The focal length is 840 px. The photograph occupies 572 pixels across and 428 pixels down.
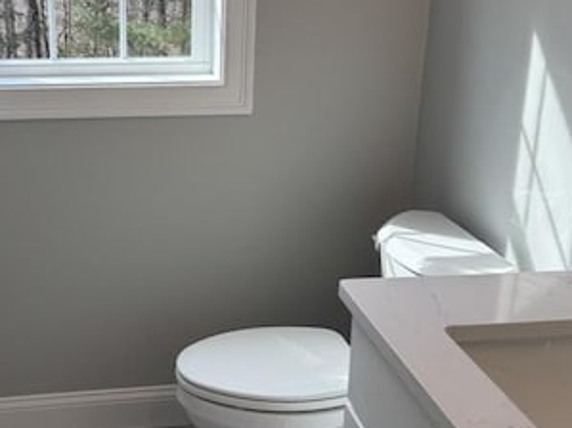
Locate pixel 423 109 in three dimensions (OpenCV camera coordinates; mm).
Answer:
(380, -295, 2429)

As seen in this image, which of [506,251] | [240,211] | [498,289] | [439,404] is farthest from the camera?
[240,211]

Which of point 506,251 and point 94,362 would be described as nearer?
point 506,251

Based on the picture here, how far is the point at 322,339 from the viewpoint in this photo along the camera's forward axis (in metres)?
2.20

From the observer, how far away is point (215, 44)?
230 centimetres

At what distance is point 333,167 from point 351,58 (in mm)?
314

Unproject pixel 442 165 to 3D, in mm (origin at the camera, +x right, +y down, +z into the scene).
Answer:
(414, -134, 2339)

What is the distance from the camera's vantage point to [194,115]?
2.29 metres

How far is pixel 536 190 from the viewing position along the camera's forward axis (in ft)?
6.24

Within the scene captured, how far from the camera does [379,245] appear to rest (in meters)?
2.19

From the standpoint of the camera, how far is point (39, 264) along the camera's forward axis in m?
2.31

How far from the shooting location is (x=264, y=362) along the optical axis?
2.06 metres

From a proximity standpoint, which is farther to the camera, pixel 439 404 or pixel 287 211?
pixel 287 211

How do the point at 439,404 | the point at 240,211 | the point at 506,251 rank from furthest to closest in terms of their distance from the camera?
the point at 240,211, the point at 506,251, the point at 439,404

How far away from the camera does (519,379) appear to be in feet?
4.37

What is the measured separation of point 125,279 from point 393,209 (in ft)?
2.65

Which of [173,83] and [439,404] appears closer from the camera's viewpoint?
[439,404]

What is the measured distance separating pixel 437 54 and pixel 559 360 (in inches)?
46.7

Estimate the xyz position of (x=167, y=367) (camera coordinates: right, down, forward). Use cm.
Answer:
(-36, 46, 252)

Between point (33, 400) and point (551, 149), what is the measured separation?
5.16ft

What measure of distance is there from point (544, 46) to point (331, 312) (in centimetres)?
107

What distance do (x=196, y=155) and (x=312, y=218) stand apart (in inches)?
15.7

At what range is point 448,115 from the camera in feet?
7.52
